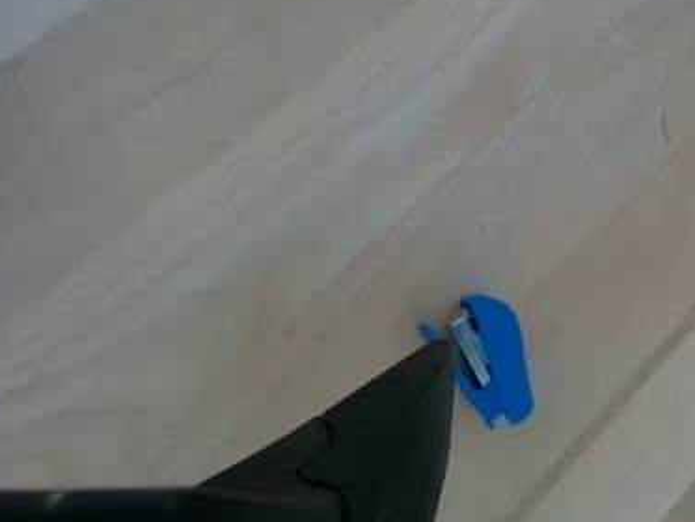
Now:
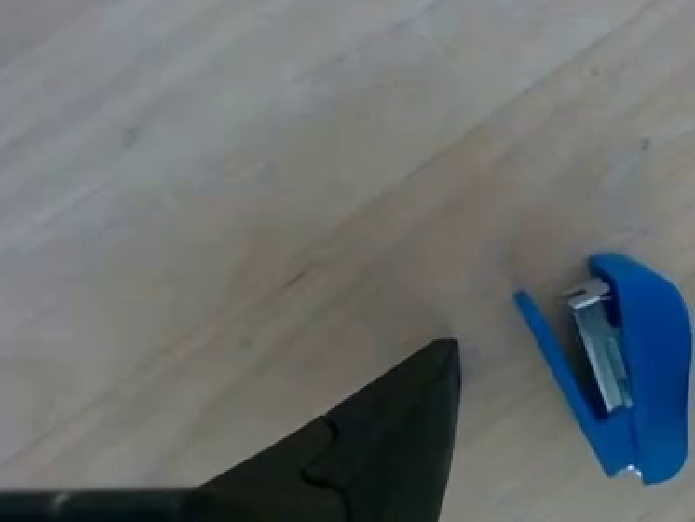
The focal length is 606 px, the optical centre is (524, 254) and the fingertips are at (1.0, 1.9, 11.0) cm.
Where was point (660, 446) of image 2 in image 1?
[516, 400]
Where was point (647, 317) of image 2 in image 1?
[496, 326]
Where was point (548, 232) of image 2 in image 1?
[436, 286]
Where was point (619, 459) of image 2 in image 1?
[493, 412]
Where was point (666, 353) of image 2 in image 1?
[510, 346]
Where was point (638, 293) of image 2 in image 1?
[487, 312]
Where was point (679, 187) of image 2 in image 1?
[507, 249]
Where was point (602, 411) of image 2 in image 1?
[478, 384]
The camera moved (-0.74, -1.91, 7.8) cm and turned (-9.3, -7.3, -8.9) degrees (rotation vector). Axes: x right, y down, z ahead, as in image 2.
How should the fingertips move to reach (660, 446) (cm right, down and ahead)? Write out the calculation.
Same point in image 1: (516, 400)
Lens distortion: small
Corrected for the turn = (516, 400) rotated by (9.3, 7.3, 8.9) degrees = (578, 303)
Disparity in y = 303 - 446 = -143 px
Pixels from centre = 303 - 254 = 49 px
Depth = (focal length × move down - pixels from centre × move ahead) / disparity = (606 × (-1.91) - 49 × 7.8) / (-143) = (-1157.46 - 382.2) / (-143) = -1539.66 / (-143) = 10.8 cm
Right of the camera = (x - centre x) × depth / focal length = (660 - 524) × 10.8 / 606 = 2.4 cm
Down from the camera = (y - centre y) × depth / focal length = (446 - 254) × 10.8 / 606 = 3.4 cm
From the fingertips = (right, down, depth) - fingertips = (2.4, 3.4, 10.8) - (1.0, 1.9, 11.0) = (1.4, 1.5, -0.2) cm
Would the fingertips close on that exact spot? maybe
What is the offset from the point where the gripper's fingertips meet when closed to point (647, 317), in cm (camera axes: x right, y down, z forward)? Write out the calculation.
Same point in image 1: (496, 326)
Lens distortion: small
Corrected for the turn = (496, 326) rotated by (9.3, 7.3, 8.9) degrees = (570, 228)
Disparity in y = 228 - 317 = -89 px
Pixels from centre = 228 - 254 = -26 px
Depth = (focal length × move down - pixels from centre × move ahead) / disparity = (606 × (-1.91) - (-26) × 7.8) / (-89) = (-1157.46 - (-202.8)) / (-89) = -954.66 / (-89) = 10.7 cm
Right of the camera = (x - centre x) × depth / focal length = (647 - 524) × 10.7 / 606 = 2.2 cm
Down from the camera = (y - centre y) × depth / focal length = (317 - 254) × 10.7 / 606 = 1.1 cm
From the fingertips = (right, down, depth) - fingertips = (2.2, 1.1, 10.7) - (1.0, 1.9, 11.0) = (1.2, -0.8, -0.3) cm
Would the fingertips close on that exact spot? yes
